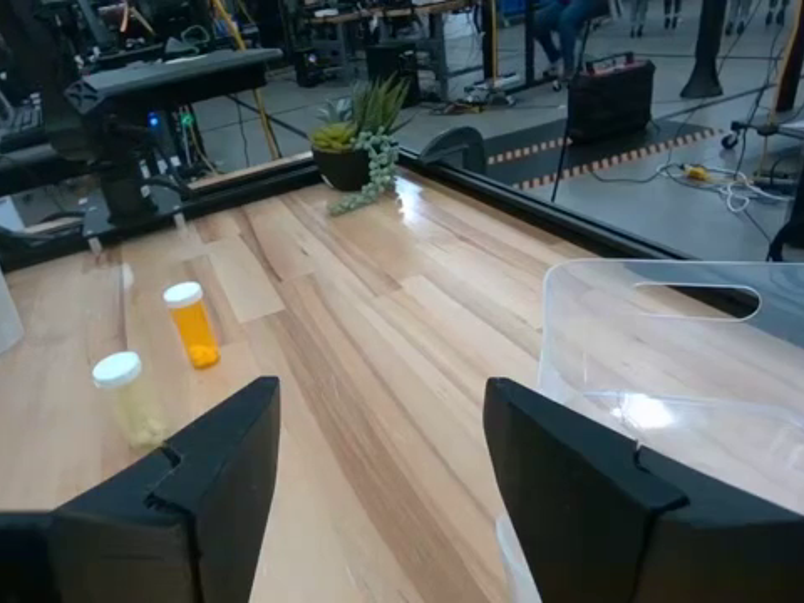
- How far forward is the small orange bottle located at (x=183, y=298), measured from the fingertips along where the gripper points?
(a) 13.2 cm
(b) 25.5 cm
- (b) 25.5 cm
- Work out how far left or right the small orange bottle located at (x=183, y=298) is from the claw.
(a) 11.8 cm right
(b) 11.8 cm left
- (b) 11.8 cm left
